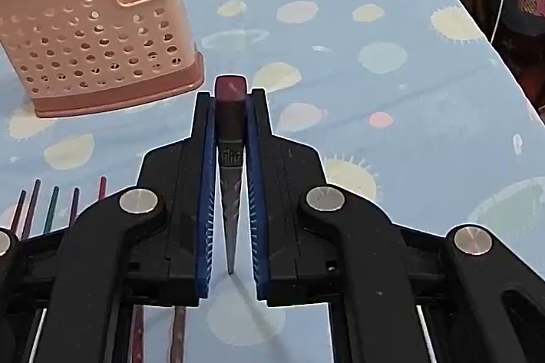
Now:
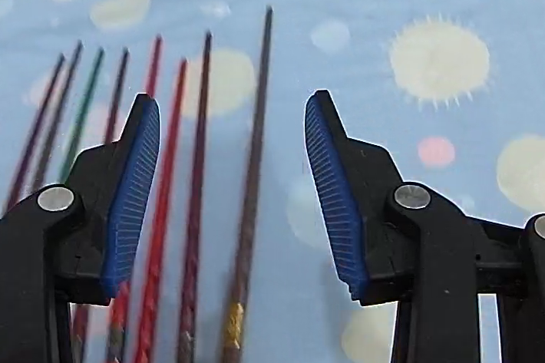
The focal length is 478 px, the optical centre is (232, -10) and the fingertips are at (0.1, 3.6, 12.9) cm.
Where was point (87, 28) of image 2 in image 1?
[42, 166]
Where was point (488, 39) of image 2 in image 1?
[377, 173]
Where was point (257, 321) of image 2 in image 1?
out of view
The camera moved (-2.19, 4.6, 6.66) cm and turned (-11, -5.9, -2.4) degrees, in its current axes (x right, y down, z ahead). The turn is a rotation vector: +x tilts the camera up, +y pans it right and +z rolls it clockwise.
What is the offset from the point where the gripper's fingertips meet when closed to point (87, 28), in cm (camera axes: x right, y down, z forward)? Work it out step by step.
Same point in image 1: (42, 166)
Lens distortion: too large to triangulate
Depth by eye ≈ 36.7 cm
Right of the camera ≈ -11.5 cm
Down from the camera ≈ 3.0 cm
Offset = (right, down, depth) - fingertips = (-11.5, 3.0, 36.7) - (0.1, 3.6, 12.9) = (-11.6, -0.6, 23.8) cm
Would the fingertips close on that exact spot? no
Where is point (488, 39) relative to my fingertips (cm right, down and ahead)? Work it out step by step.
Same point in image 1: (377, 173)
Lens distortion: too large to triangulate
Depth by eye ≈ 26.2 cm
Right of the camera ≈ 15.8 cm
Down from the camera ≈ 3.0 cm
Offset = (right, down, depth) - fingertips = (15.8, 3.0, 26.2) - (0.1, 3.6, 12.9) = (15.7, -0.6, 13.3) cm
Would the fingertips close on that exact spot? no
